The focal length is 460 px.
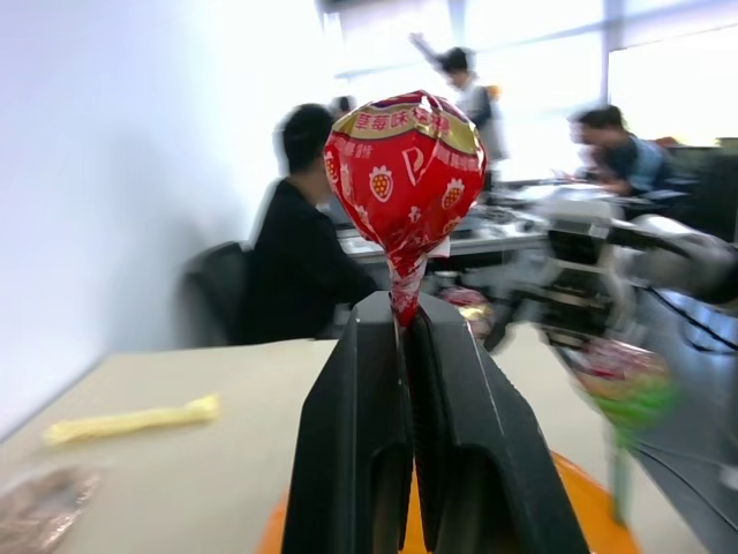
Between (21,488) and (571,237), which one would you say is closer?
(571,237)

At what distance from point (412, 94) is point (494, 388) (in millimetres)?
52

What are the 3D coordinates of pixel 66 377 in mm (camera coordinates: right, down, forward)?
(-504, 166, 746)

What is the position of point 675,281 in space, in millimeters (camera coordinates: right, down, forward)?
(245, 2, 359)

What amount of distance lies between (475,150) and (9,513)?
594 mm

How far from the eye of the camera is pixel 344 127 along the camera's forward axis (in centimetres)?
8.3

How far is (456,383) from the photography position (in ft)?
0.216

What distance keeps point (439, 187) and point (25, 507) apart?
577 millimetres

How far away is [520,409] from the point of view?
0.210 feet

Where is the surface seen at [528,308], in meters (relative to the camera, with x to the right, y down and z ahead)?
(0.123, 0.023, 0.350)

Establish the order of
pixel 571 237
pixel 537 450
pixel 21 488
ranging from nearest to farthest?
pixel 537 450
pixel 571 237
pixel 21 488

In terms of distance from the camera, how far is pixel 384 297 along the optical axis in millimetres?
92

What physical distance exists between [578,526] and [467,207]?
49mm

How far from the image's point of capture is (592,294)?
12.59 inches

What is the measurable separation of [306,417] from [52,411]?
0.796 metres

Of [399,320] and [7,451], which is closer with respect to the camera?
[399,320]

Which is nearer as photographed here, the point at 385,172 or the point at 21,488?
the point at 385,172

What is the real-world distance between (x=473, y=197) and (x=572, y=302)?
0.283m

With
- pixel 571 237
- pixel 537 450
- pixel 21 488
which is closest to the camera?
pixel 537 450

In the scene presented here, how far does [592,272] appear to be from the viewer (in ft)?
1.047

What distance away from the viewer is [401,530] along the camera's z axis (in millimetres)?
66

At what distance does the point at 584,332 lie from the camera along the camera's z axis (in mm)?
323

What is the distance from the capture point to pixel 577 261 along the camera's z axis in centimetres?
32.4
